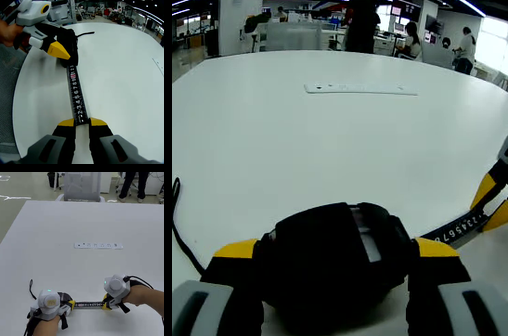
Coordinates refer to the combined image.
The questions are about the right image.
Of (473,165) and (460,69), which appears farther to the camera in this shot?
(460,69)

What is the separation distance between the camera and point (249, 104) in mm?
328

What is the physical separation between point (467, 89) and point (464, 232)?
83.9cm

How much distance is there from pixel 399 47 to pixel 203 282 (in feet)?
12.456

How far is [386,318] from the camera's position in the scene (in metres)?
0.110

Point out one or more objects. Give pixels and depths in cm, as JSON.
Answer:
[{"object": "black rounded tape measure case", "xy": [324, 284], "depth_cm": 7.2}]

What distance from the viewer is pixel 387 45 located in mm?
2953

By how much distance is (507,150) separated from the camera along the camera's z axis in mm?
165

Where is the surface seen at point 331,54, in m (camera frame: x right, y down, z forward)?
(-0.044, -0.520, 0.792)

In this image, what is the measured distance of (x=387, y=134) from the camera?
0.976 ft

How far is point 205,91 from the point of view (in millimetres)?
371

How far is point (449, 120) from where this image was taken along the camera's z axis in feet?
1.244

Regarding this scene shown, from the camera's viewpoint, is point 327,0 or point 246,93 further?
point 327,0

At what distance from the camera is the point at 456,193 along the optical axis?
0.701 ft

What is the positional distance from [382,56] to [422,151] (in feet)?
2.973

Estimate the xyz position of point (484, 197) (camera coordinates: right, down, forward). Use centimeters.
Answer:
(16.4, 3.7, 17.8)

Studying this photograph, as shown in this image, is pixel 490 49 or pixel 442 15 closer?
pixel 490 49

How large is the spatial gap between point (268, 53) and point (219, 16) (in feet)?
17.498
